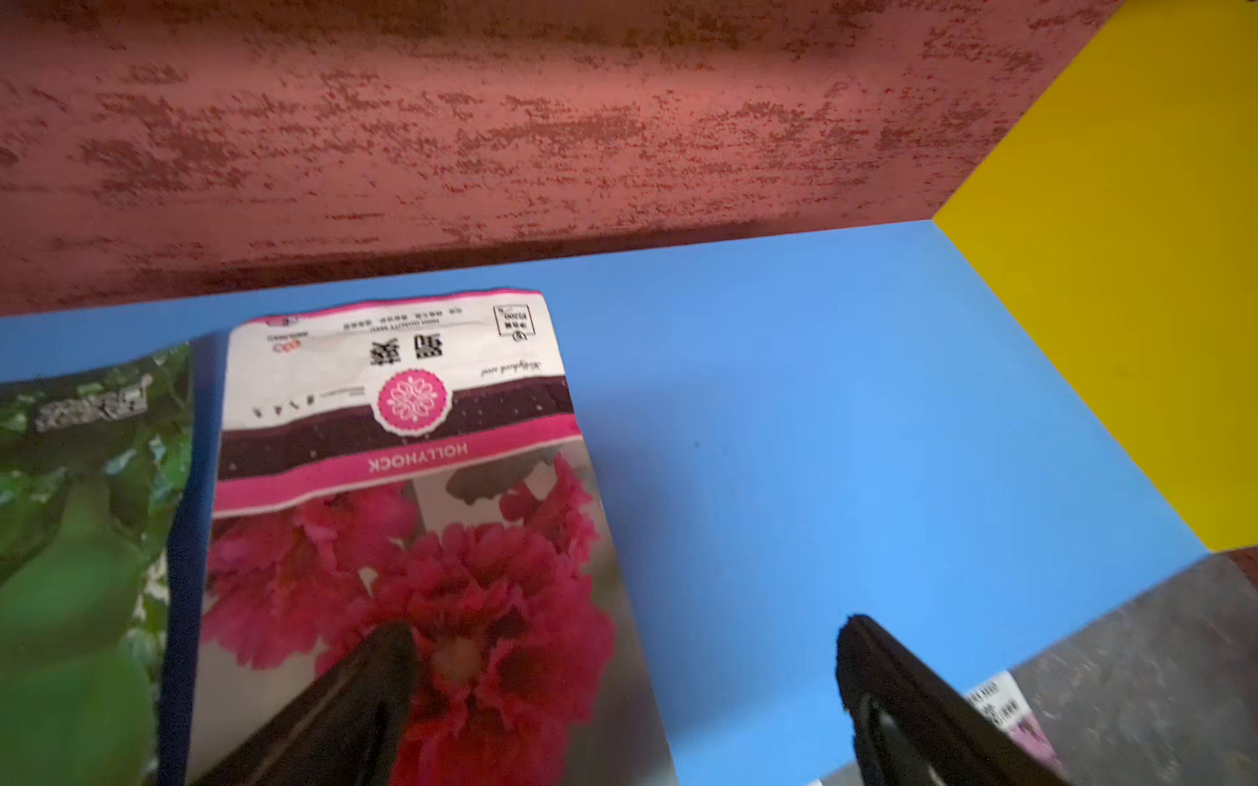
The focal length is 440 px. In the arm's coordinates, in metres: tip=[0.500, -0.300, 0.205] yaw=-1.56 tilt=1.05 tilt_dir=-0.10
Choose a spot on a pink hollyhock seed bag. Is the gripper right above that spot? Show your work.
Pink hollyhock seed bag: pixel (408, 492)
Where the gripper would land: (598, 654)
Gap right in the picture ≈ -0.063 m
Gap up in the picture ≈ 0.043 m
Picture right, in the arm's axes = (cos(yaw), sin(yaw)) = (cos(-1.56), sin(-1.56)) = (0.011, -1.000)
Picture up, in the arm's axes = (-sin(yaw), cos(yaw)) = (1.000, 0.011)
Move = gap right × picture right + gap up × picture up = -0.063 × (0.011, -1.000) + 0.043 × (1.000, 0.011) = (0.042, 0.063) m
New position = tip + move = (0.500, -0.300) + (0.042, 0.063) = (0.542, -0.237) m
Length of the move = √(0.042² + 0.063²) = 0.076 m
Lined up (within 0.02 m)? 0.076 ≥ 0.02, so no
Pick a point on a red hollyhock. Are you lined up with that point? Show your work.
Red hollyhock: pixel (285, 561)
Where the gripper would land: (598, 654)
Gap right in the picture ≈ -0.091 m
Gap up in the picture ≈ 0.022 m
Picture right, in the arm's axes = (cos(yaw), sin(yaw)) = (cos(-1.56), sin(-1.56)) = (0.011, -1.000)
Picture up, in the arm's axes = (-sin(yaw), cos(yaw)) = (1.000, 0.011)
Move = gap right × picture right + gap up × picture up = -0.091 × (0.011, -1.000) + 0.022 × (1.000, 0.011) = (0.021, 0.091) m
New position = tip + move = (0.500, -0.300) + (0.021, 0.091) = (0.521, -0.209) m
Length of the move = √(0.021² + 0.091²) = 0.093 m
Lined up (within 0.02 m)? 0.093 ≥ 0.02, so no
